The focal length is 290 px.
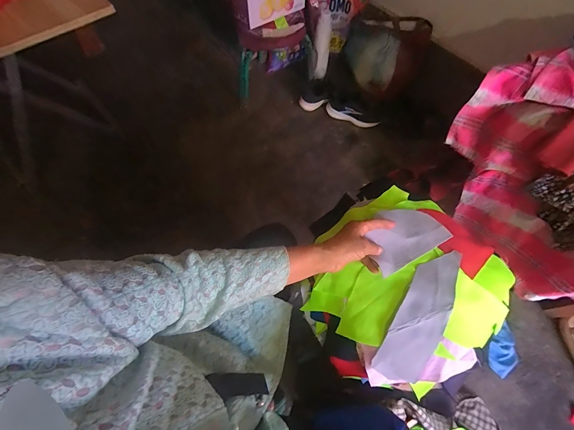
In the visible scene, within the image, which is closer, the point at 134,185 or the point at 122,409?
the point at 122,409

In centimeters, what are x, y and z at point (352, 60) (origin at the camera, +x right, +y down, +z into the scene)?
(26.3, -61.9, 116.1)

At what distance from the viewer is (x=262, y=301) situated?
0.544m

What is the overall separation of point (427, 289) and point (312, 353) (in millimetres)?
445

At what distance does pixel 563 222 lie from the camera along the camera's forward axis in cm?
65.6

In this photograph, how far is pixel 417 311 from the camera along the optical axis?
45.5cm

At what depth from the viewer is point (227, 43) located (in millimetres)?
1278

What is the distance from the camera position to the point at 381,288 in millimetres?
480

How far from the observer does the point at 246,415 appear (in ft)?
1.290

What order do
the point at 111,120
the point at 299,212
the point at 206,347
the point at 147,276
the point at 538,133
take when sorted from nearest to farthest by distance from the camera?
the point at 147,276
the point at 206,347
the point at 538,133
the point at 299,212
the point at 111,120

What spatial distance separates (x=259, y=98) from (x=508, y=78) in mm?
865

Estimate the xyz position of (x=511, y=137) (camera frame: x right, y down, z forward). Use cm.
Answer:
(51.7, -17.8, 66.5)

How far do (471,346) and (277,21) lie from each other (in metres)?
1.092

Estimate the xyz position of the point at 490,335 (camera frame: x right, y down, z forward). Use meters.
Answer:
(0.330, 0.197, 0.470)

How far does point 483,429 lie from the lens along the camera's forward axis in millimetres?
749

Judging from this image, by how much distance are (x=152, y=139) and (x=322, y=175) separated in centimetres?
71.1

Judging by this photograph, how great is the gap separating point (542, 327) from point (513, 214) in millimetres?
418

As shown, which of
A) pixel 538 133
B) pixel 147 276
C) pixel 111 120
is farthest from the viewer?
pixel 111 120

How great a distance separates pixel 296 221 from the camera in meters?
1.025

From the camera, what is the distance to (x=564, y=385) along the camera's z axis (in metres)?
0.842

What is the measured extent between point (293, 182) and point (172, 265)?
2.539 ft

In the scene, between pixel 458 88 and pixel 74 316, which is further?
pixel 458 88
